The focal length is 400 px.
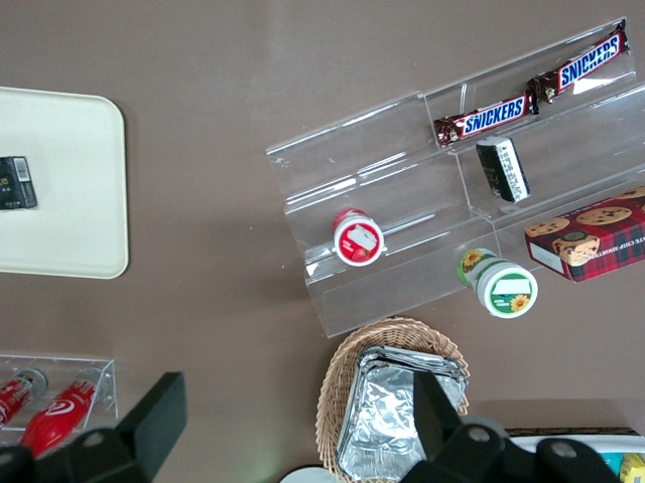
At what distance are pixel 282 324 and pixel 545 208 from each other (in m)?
0.415

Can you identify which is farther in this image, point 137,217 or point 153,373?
point 153,373

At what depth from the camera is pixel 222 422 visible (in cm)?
66.8

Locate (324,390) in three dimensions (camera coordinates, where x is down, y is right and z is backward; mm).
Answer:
(232, -7, -608)

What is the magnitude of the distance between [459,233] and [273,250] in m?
0.273

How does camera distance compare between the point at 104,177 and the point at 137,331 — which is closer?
the point at 104,177

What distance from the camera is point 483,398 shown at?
667mm

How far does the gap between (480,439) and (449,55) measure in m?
0.548

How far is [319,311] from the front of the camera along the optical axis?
1.612 ft

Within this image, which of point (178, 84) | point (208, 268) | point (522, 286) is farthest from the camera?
point (208, 268)

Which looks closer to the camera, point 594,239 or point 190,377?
point 594,239

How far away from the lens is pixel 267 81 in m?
0.542

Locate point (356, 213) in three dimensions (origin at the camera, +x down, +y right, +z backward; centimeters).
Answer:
(-2.8, 3.1, -44.9)

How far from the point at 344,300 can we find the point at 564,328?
0.391 m

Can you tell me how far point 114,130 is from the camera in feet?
1.821

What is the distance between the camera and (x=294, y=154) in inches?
22.13

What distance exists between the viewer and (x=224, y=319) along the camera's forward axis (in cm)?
62.5

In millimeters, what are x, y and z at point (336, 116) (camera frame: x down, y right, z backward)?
(-169, 10, -552)

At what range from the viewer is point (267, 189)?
1.898 feet

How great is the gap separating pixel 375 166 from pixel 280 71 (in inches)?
7.13

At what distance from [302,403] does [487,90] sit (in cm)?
55.5

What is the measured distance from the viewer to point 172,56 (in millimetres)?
532

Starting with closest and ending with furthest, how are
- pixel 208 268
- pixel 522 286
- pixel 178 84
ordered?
pixel 522 286 → pixel 178 84 → pixel 208 268
